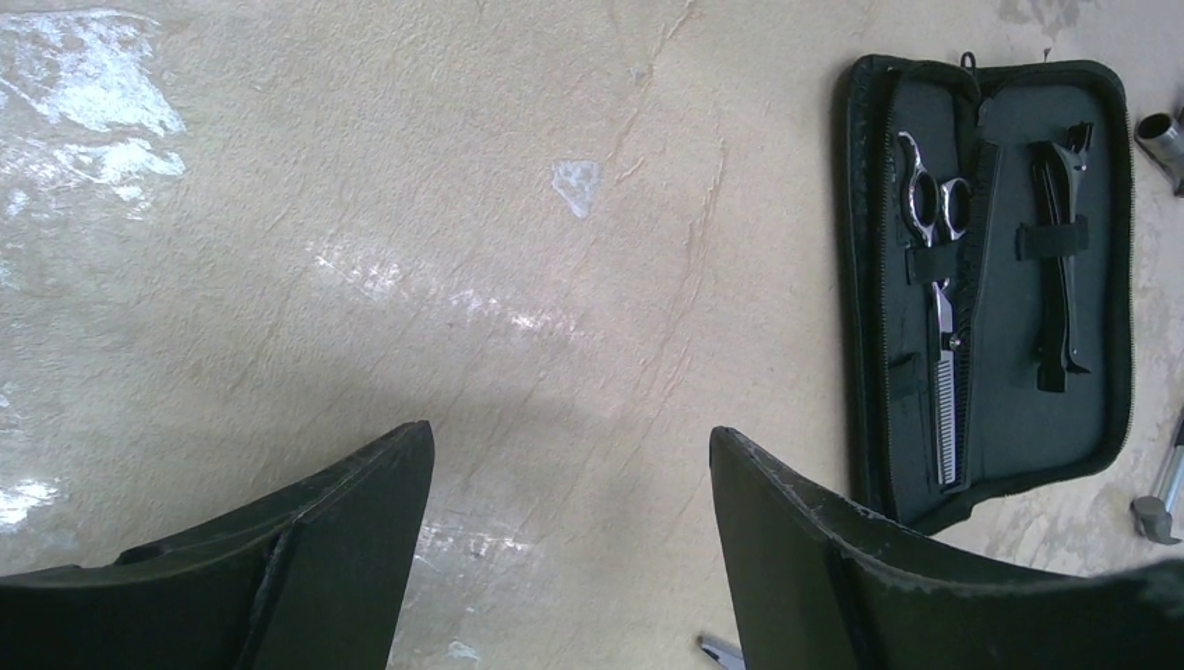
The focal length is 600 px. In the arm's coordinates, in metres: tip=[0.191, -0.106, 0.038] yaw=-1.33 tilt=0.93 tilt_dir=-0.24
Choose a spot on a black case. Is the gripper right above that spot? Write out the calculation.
Black case: pixel (1042, 438)
Where the gripper would land: (515, 417)
Gap right in the picture ≈ 0.292 m
Gap up in the picture ≈ -0.036 m
Picture right, in the arm's axes = (cos(yaw), sin(yaw)) = (cos(-1.33), sin(-1.33)) = (0.238, -0.971)
Picture up, in the arm's axes = (-sin(yaw), cos(yaw)) = (0.971, 0.238)
Move = gap right × picture right + gap up × picture up = 0.292 × (0.238, -0.971) + (-0.036) × (0.971, 0.238) = (0.035, -0.292) m
Goal = tip + move = (0.191, -0.106) + (0.035, -0.292) = (0.226, -0.398) m
Length of the move = √(0.035² + (-0.292)²) = 0.294 m
Lined up (within 0.02 m)? 0.294 ≥ 0.02, so no
